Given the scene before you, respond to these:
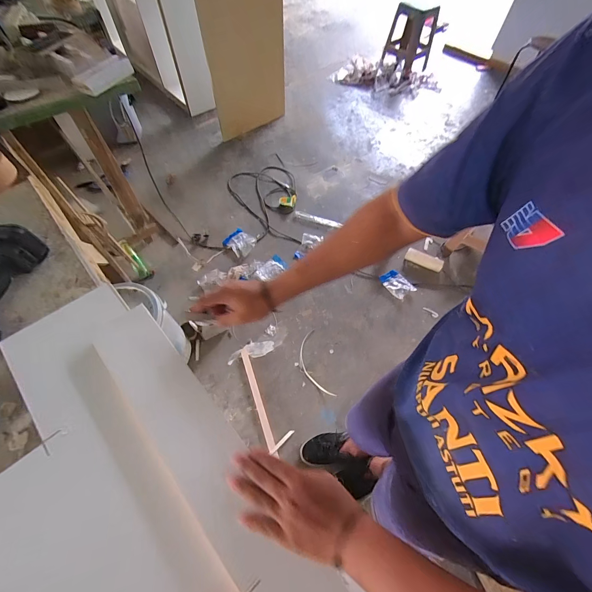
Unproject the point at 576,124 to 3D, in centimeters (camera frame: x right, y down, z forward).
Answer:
(18.1, -11.1, 18.8)

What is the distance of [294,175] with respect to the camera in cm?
204.6

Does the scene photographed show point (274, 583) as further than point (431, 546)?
No

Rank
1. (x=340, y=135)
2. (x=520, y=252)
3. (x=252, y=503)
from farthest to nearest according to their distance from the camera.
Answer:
1. (x=340, y=135)
2. (x=252, y=503)
3. (x=520, y=252)

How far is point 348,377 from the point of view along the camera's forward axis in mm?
1288

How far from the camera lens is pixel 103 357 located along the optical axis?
474mm

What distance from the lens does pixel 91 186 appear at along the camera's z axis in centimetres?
196.7

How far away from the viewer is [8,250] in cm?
54.6

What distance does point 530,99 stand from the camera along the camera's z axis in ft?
0.713

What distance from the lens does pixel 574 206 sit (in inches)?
7.13

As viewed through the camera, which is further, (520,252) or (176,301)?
(176,301)

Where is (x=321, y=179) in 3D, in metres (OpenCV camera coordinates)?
(0.180, -0.825, 2.080)

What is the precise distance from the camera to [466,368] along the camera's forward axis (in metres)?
0.295

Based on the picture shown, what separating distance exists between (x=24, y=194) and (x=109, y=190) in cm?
126.4

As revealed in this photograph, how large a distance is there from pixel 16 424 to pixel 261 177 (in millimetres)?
1890

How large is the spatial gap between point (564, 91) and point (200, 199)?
193.3 centimetres

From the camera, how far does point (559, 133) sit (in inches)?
7.78

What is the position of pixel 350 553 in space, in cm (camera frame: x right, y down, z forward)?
(5.6, 26.5, 30.3)

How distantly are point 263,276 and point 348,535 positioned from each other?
4.321 feet

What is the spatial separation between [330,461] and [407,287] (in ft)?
3.070

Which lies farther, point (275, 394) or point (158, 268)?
point (158, 268)

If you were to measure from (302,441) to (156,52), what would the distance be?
262.0 centimetres

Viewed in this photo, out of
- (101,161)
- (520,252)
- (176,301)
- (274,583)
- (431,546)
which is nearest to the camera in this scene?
(520,252)
